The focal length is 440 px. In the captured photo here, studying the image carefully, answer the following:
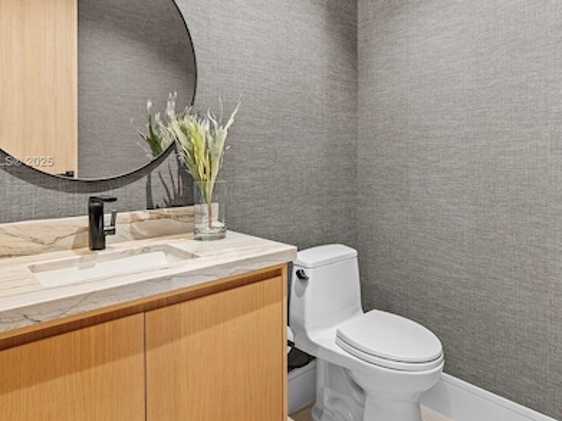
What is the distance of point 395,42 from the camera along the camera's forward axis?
6.58ft

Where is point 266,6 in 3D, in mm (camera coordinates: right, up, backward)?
(-59, 873, -1828)

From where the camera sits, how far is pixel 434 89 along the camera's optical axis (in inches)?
73.5

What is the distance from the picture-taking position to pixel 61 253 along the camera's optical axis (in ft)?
4.63

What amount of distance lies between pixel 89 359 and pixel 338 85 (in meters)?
1.60

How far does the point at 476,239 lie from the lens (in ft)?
5.87

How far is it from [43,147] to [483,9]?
167cm

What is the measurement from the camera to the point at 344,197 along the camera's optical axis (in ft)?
7.28

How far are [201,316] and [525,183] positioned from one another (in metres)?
1.27

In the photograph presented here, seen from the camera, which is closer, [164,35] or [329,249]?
[164,35]

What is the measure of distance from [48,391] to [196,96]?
3.45 ft

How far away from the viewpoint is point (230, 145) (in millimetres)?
1780

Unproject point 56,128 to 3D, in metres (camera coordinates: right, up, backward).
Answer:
(-0.68, 0.26, -1.42)

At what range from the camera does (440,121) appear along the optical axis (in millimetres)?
1862

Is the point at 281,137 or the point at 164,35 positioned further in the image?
the point at 281,137

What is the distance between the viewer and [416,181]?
1.99 m

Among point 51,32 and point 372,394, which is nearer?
point 51,32

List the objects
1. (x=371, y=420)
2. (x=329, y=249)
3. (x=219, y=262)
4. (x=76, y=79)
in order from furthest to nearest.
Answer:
(x=329, y=249) → (x=371, y=420) → (x=76, y=79) → (x=219, y=262)

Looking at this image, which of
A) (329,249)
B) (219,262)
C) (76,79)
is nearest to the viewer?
(219,262)

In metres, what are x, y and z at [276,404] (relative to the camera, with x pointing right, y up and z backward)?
(0.00, -0.58, -1.43)

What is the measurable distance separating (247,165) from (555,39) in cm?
127

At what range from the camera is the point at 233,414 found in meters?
1.31

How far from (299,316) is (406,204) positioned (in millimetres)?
706
